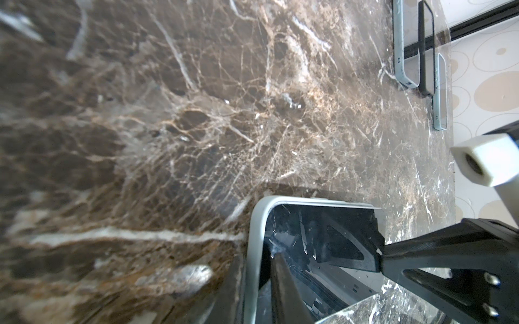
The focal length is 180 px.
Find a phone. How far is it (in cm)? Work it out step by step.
Location: (440, 103)
Endpoints: (438, 53), (441, 130)
Size in pixels = √((441 - 438)² + (130 - 53)²) = 77 px
Physical size ≈ 15.2 cm
Distance = focal length × physical size / size in pixels = 180 × 15.2 / 77 = 35.5 cm
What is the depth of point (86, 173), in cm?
6.4
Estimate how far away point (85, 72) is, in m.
0.064
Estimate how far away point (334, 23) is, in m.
0.163
